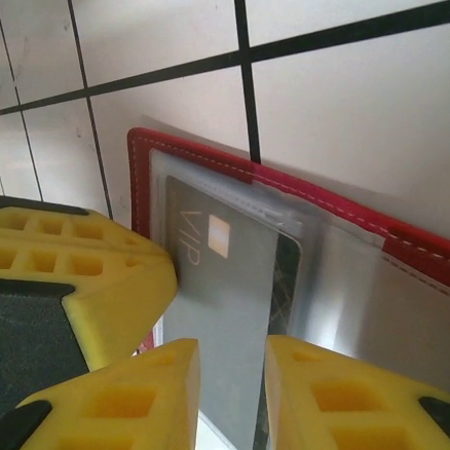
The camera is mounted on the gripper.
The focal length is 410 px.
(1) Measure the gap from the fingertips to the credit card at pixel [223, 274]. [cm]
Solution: 3.6 cm
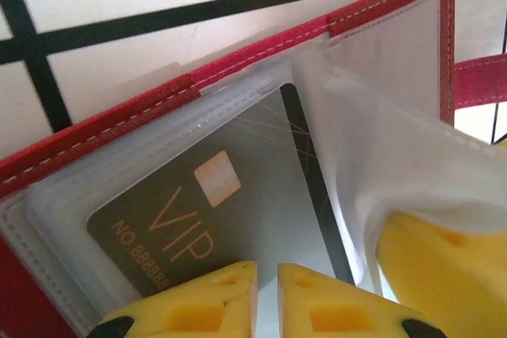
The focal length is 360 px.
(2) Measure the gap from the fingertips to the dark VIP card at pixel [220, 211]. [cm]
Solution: 2.2 cm
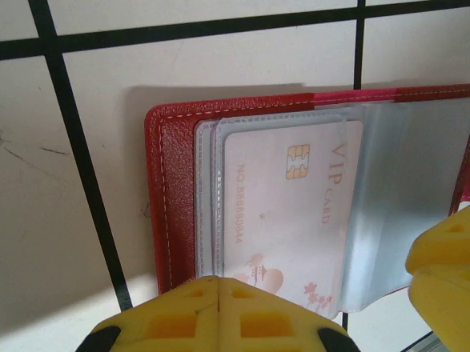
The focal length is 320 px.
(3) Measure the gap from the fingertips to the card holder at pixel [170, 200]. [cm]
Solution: 3.1 cm
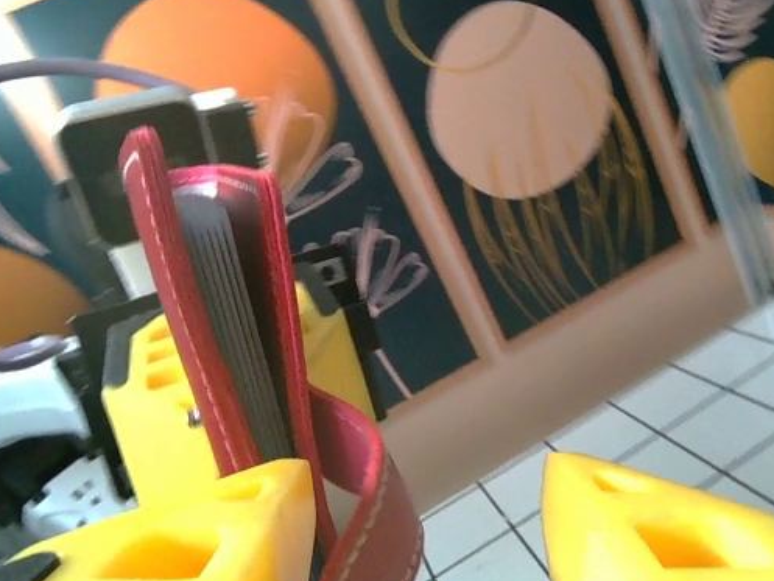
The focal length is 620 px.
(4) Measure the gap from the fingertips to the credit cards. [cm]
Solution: 4.0 cm
